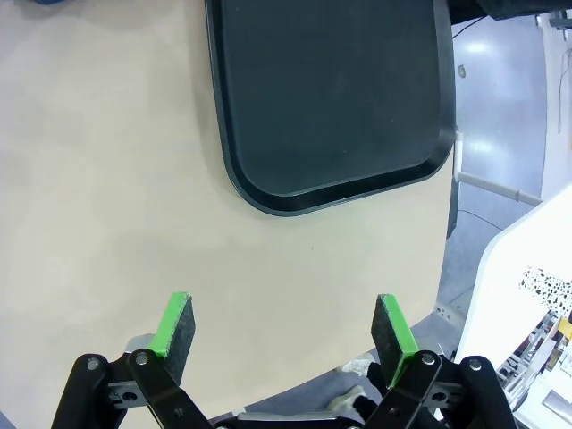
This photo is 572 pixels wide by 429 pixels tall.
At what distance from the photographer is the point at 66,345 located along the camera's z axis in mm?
229

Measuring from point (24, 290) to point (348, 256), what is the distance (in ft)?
1.027

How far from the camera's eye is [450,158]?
0.362m

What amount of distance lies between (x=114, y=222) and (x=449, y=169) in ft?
1.215

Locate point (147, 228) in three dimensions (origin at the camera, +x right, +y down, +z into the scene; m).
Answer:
(-0.108, 0.006, 0.235)

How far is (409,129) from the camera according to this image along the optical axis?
0.314 meters

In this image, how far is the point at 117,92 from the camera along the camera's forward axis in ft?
0.634

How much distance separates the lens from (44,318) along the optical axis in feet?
0.697

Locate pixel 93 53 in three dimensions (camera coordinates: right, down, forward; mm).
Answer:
(-134, -116, 175)

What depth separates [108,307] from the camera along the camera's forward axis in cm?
23.9

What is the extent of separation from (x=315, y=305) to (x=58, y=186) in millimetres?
270

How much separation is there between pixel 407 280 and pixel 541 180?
2768 millimetres

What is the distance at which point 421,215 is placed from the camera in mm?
371

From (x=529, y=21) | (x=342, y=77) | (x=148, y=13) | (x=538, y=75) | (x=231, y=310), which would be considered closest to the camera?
(x=148, y=13)

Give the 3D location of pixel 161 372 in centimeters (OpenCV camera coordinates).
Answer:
(-4.0, 4.9, 9.1)

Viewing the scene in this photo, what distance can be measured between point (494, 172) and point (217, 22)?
2120 mm

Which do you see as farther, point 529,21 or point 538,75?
point 538,75

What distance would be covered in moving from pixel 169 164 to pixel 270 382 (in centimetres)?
27.3

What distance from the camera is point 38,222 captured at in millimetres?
193

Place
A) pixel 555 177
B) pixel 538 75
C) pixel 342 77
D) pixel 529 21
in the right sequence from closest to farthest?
pixel 342 77 < pixel 529 21 < pixel 538 75 < pixel 555 177

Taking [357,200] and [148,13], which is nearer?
[148,13]

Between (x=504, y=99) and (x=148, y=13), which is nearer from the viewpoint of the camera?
(x=148, y=13)

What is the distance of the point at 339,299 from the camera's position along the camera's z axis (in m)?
0.354
